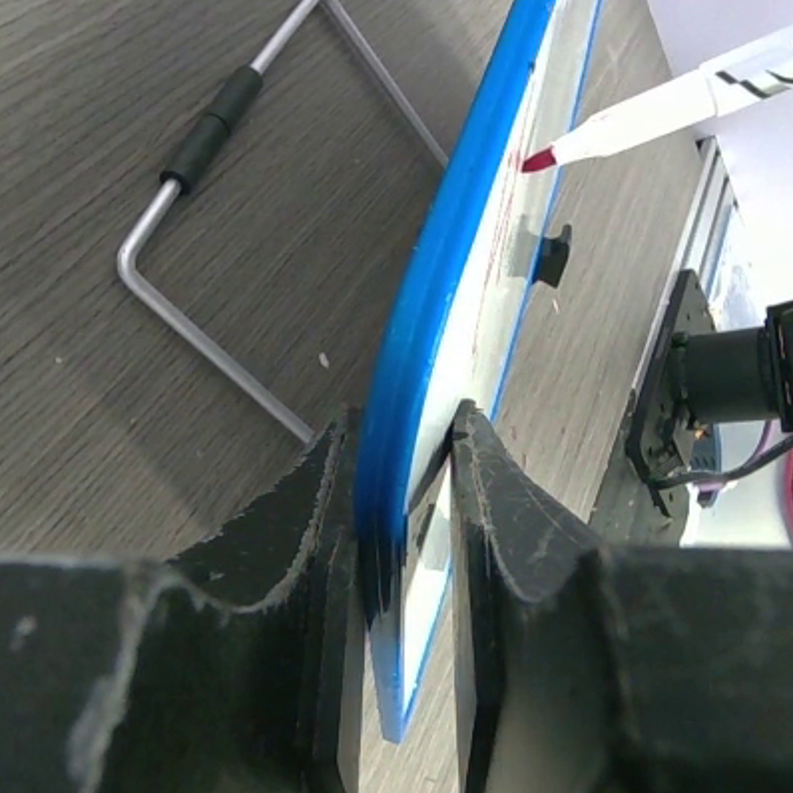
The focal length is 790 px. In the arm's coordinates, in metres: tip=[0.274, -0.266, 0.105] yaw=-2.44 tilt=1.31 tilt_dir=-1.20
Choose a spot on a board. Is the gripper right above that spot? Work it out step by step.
Board: pixel (532, 80)
Going straight down, the gripper lands at: (129, 460)
Error right in the picture: about -0.023 m, ignoring height (the point only appears right of the landing spot because of the viewpoint)
Error up in the picture: about 0.044 m
Picture right, in the arm's axes = (cos(yaw), sin(yaw)) = (cos(-2.44), sin(-2.44)) = (-0.764, -0.645)
Picture up, in the arm's axes = (-sin(yaw), cos(yaw)) = (0.645, -0.764)
Move = error right * picture right + error up * picture up = -0.023 * (-0.764, -0.645) + 0.044 * (0.645, -0.764) = (0.046, -0.019) m
New position = tip + move = (0.274, -0.266) + (0.046, -0.019) = (0.320, -0.285) m
Distance to move = sqrt(0.046^2 + (-0.019)^2) = 0.050 m
Lined up (within 0.02 m)? 0.050 >= 0.02, so no
